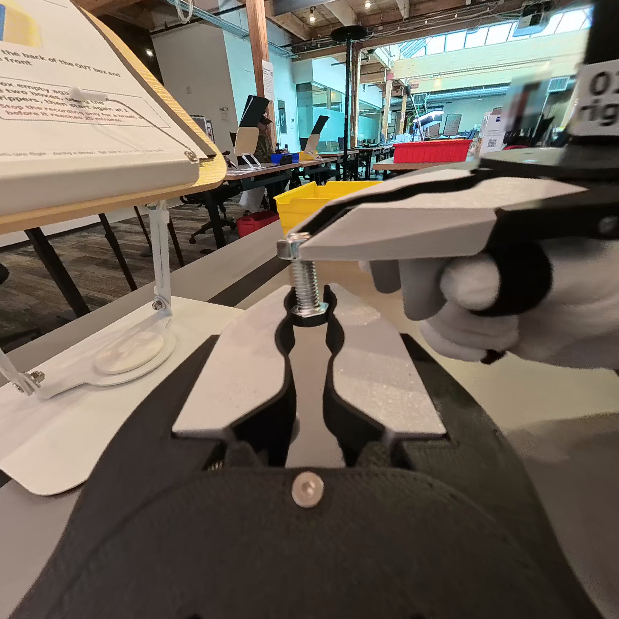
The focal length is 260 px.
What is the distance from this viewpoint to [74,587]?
38mm

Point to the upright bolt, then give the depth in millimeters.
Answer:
(303,283), 105 millimeters

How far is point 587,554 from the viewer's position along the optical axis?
0.132 m

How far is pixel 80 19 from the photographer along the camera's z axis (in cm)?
25.1

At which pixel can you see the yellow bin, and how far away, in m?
[311,201], 0.424 m

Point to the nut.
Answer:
(309, 309)

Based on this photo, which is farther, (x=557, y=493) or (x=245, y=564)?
(x=557, y=493)

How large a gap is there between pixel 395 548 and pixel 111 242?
1.593 meters

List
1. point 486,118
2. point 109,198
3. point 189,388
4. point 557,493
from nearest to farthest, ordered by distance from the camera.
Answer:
point 189,388 → point 557,493 → point 109,198 → point 486,118

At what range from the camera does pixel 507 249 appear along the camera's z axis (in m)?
0.096

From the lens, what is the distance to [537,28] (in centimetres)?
489.8

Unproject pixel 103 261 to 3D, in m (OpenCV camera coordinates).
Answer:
(-2.095, -0.490, 2.643)

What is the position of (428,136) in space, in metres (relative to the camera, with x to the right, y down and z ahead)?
(1.550, -2.250, 3.379)

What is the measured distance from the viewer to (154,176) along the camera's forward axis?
0.678 ft

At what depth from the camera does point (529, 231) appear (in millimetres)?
85

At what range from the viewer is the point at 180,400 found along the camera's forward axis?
2.75 inches

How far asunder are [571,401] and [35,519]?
380 mm

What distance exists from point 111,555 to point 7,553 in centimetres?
19.5

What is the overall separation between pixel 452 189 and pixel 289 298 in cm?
9.1

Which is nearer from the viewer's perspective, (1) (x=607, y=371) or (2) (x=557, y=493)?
(2) (x=557, y=493)
